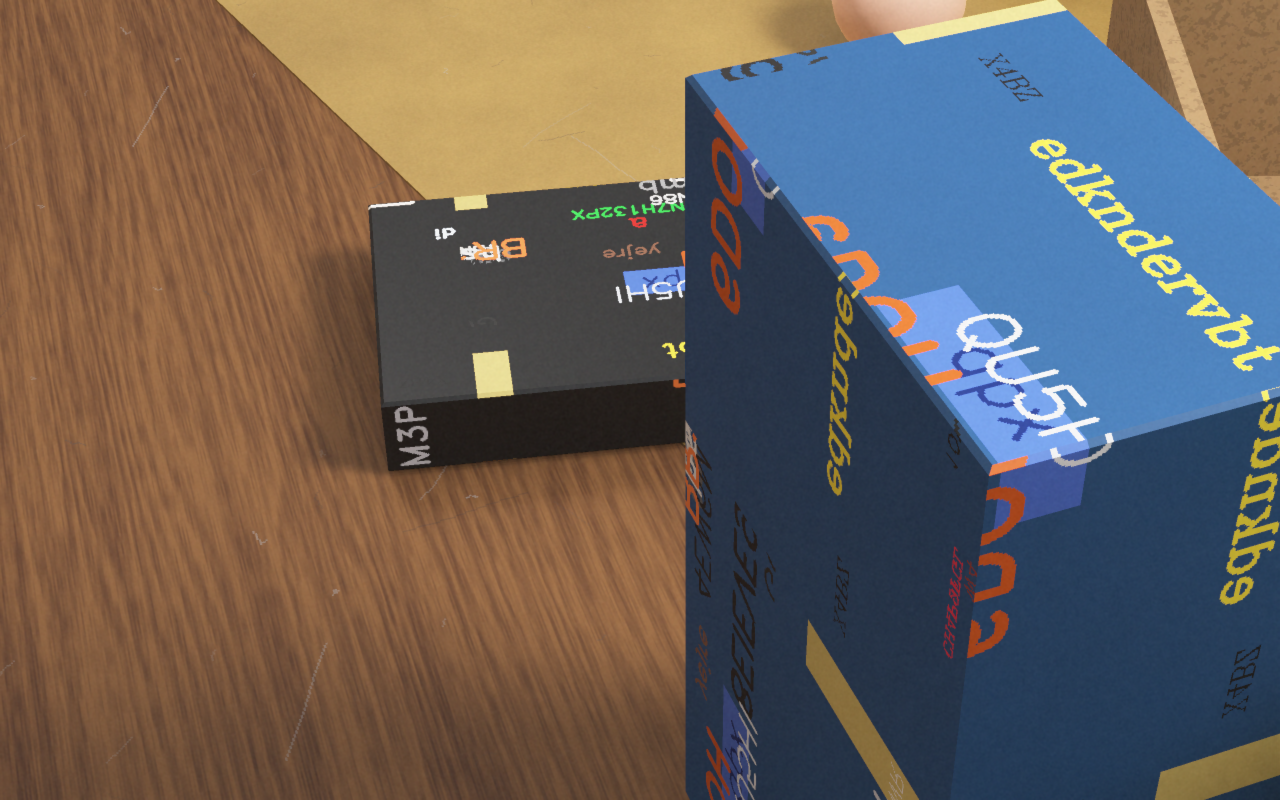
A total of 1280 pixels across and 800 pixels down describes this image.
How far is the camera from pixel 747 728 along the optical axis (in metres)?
0.38

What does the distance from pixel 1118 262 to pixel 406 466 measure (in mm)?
252

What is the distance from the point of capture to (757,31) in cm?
66.1

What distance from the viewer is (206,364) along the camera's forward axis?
1.767 ft

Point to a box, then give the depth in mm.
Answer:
[530,322], 514 mm

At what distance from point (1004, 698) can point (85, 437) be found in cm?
30.0

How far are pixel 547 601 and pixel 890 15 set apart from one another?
23.3 centimetres

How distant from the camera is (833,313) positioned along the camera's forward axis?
0.29 meters

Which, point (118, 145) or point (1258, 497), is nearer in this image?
point (1258, 497)

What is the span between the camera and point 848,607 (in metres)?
0.31

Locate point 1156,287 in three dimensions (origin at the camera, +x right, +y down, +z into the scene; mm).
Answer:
(67, -15, 280)

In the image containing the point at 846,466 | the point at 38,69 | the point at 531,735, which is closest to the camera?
the point at 846,466

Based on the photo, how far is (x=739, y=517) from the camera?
0.35 m

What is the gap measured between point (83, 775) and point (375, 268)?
0.15 m

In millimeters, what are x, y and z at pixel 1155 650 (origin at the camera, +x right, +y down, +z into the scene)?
(69, 33, 287)

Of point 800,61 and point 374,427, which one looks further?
point 374,427

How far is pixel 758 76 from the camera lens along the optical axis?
322 millimetres

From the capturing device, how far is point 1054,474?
25.7 cm
